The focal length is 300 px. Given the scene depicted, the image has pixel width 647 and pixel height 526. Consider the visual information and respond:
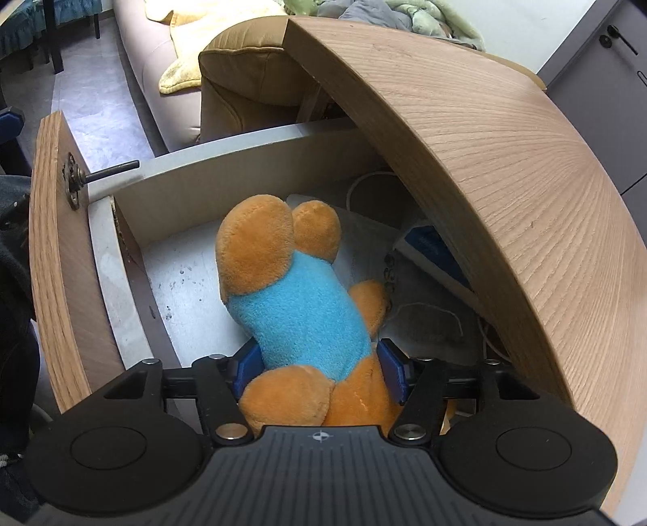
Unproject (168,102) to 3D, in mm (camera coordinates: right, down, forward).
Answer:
(-247, -271, 382)

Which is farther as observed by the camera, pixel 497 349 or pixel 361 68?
pixel 497 349

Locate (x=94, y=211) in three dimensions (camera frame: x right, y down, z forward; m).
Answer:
(-0.120, -0.032, 0.123)

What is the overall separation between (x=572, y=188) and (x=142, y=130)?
101.0cm

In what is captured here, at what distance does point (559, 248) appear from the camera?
0.13 metres

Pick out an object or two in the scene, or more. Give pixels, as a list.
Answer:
- open wooden drawer (53, 259)

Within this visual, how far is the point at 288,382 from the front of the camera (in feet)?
0.32

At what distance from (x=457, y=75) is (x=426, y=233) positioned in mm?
132

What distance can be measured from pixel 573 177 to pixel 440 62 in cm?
15.4

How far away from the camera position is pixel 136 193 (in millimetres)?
139

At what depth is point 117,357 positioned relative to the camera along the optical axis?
10.9 centimetres

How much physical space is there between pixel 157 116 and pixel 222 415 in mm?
558

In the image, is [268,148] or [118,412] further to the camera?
[268,148]

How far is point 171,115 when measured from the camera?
15.20 inches

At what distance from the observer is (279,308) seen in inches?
4.72

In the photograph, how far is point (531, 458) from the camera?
4.1cm

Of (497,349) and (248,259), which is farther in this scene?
(497,349)

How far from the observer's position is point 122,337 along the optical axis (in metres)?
0.11
